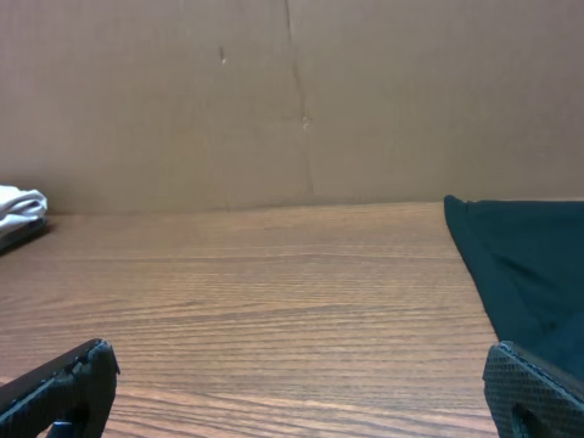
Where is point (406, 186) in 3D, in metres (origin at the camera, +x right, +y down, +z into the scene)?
(0.179, -0.050, 0.609)

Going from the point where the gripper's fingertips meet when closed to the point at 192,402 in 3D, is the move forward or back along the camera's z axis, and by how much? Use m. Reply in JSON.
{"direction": "forward", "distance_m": 0.226}

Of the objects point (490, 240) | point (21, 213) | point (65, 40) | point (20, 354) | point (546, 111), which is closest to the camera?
point (20, 354)

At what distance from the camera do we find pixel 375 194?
0.624m

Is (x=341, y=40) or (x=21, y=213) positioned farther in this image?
(x=21, y=213)

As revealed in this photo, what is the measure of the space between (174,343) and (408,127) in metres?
0.420

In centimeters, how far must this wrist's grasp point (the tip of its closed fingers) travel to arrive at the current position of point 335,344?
27.8

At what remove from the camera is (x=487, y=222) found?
50.7cm

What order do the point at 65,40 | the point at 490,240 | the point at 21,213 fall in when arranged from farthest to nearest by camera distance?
the point at 21,213 > the point at 65,40 > the point at 490,240

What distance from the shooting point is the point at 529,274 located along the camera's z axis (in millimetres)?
393

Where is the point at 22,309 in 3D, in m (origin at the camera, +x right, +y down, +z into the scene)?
(-0.323, 0.109, 0.476)

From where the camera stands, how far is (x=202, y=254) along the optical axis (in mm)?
546

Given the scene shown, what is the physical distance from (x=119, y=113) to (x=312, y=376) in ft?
1.686

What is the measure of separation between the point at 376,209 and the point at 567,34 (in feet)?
1.075

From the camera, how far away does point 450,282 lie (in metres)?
0.417

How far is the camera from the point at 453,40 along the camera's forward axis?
503mm

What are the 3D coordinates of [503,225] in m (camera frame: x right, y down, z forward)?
(0.269, 0.008, 0.495)

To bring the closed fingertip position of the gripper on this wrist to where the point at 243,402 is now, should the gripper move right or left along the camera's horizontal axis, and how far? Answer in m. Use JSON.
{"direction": "left", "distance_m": 0.040}

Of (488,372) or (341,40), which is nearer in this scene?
(488,372)

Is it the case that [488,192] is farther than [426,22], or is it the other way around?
[488,192]

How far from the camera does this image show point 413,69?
52.8 centimetres

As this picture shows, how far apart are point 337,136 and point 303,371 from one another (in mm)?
364

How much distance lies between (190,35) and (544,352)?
552mm

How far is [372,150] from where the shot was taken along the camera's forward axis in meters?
0.591

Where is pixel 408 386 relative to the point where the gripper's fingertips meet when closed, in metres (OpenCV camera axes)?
(0.089, 0.097, 0.212)

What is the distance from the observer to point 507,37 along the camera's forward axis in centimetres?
49.0

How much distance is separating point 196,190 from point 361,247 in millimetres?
315
